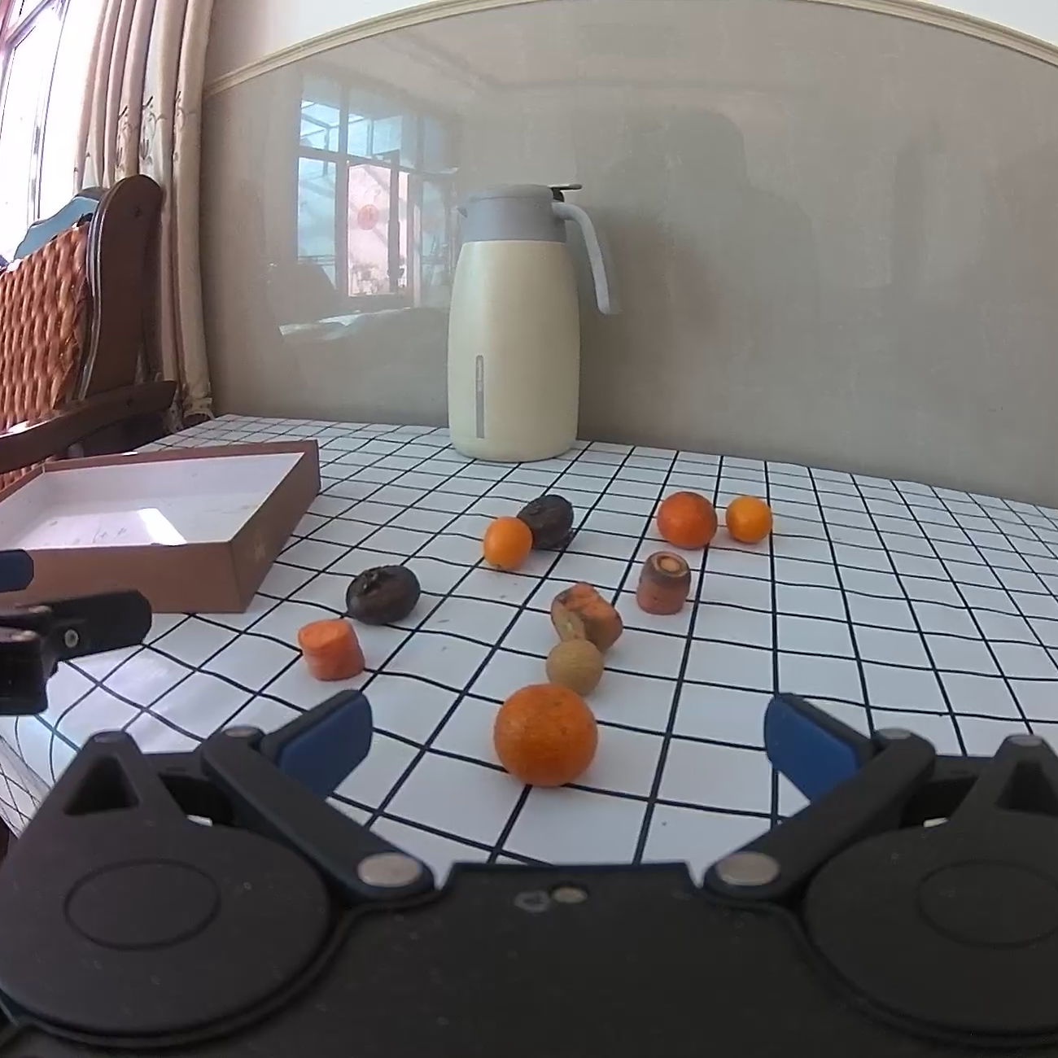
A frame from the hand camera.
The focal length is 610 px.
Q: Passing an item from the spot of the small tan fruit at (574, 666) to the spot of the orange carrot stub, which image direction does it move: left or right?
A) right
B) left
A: B) left
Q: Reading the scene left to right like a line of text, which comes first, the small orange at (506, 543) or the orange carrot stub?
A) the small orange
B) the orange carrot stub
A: B) the orange carrot stub
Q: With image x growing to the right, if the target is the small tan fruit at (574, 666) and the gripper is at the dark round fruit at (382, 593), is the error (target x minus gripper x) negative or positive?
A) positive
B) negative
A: A) positive
